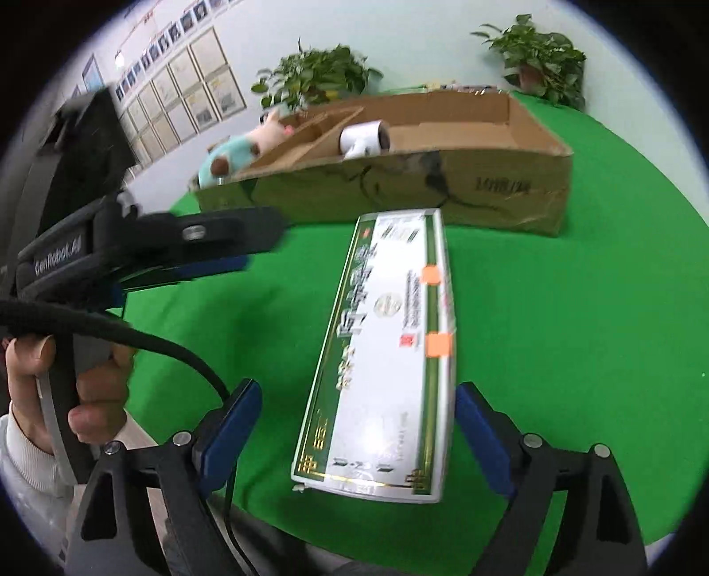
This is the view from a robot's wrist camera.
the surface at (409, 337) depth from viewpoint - 126 mm
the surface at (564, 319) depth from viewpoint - 143 mm
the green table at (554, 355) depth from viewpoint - 132 mm
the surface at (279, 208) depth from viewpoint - 268 mm
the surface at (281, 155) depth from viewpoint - 320 mm
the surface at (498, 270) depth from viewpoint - 183 mm
